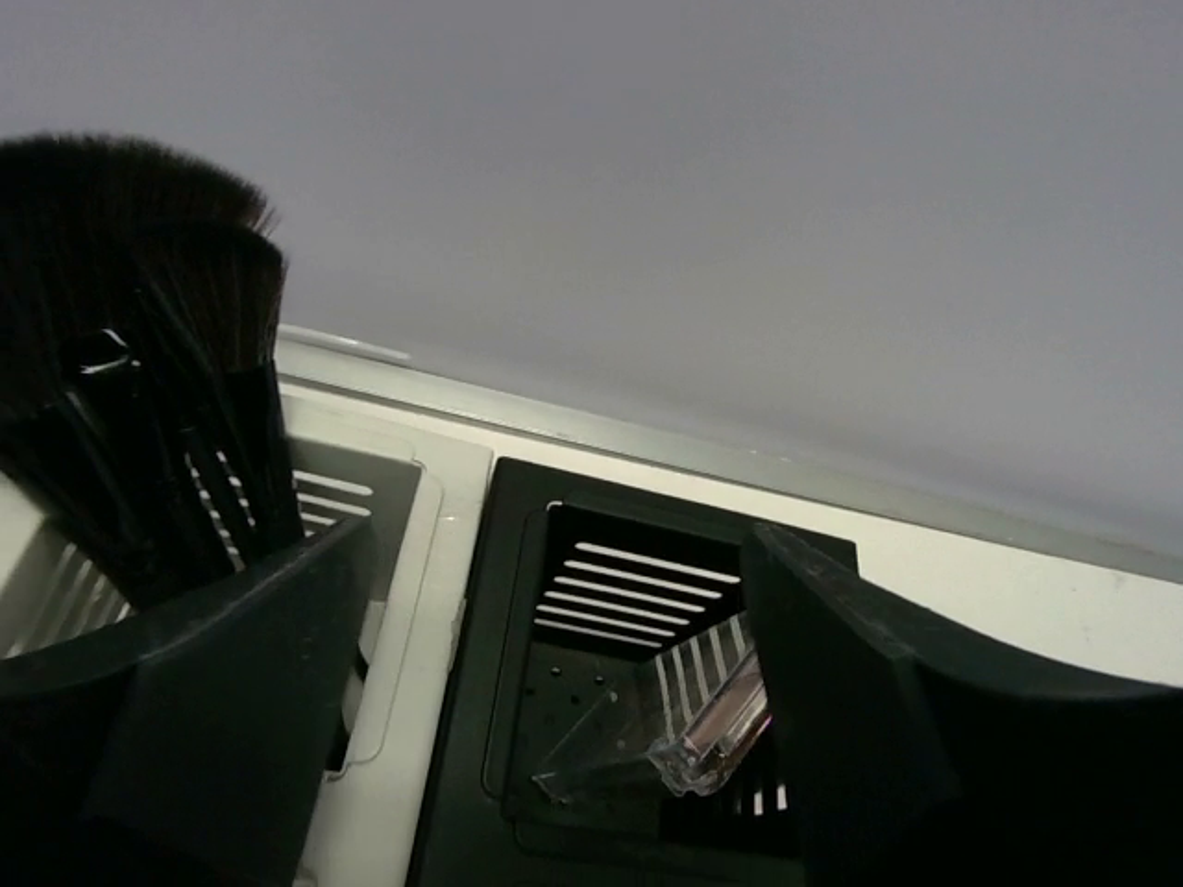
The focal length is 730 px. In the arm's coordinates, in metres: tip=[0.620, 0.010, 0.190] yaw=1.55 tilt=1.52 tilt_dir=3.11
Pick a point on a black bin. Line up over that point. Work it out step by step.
Black bin: at (555, 536)
Where the gripper would land: (525, 597)
Gap right in the picture ≈ 0.009 m
Gap up in the picture ≈ 0.025 m
Picture right, in the arm's axes = (cos(yaw), sin(yaw)) = (cos(1.55), sin(1.55)) = (0.021, 1.000)
Picture up, in the arm's axes = (-sin(yaw), cos(yaw)) = (-1.000, 0.021)
Move = gap right * picture right + gap up * picture up = 0.009 * (0.021, 1.000) + 0.025 * (-1.000, 0.021) = (-0.025, 0.010) m
Goal = tip + move = (0.620, 0.010) + (-0.025, 0.010) = (0.595, 0.020) m
Distance to move = sqrt((-0.025)^2 + 0.010^2) = 0.027 m
Lined up before the move (within 0.02 m)? 0.027 >= 0.02, so no
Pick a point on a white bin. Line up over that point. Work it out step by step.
White bin: at (398, 499)
Where the gripper would land: (525, 597)
Gap right in the picture ≈ -0.034 m
Gap up in the picture ≈ 0.031 m
Picture right, in the arm's axes = (cos(yaw), sin(yaw)) = (cos(1.55), sin(1.55)) = (0.021, 1.000)
Picture up, in the arm's axes = (-sin(yaw), cos(yaw)) = (-1.000, 0.021)
Move = gap right * picture right + gap up * picture up = -0.034 * (0.021, 1.000) + 0.031 * (-1.000, 0.021) = (-0.032, -0.033) m
Goal = tip + move = (0.620, 0.010) + (-0.032, -0.033) = (0.588, -0.023) m
Distance to move = sqrt((-0.032)^2 + (-0.033)^2) = 0.046 m
Lined up before the move (within 0.02 m)? 0.046 >= 0.02, so no
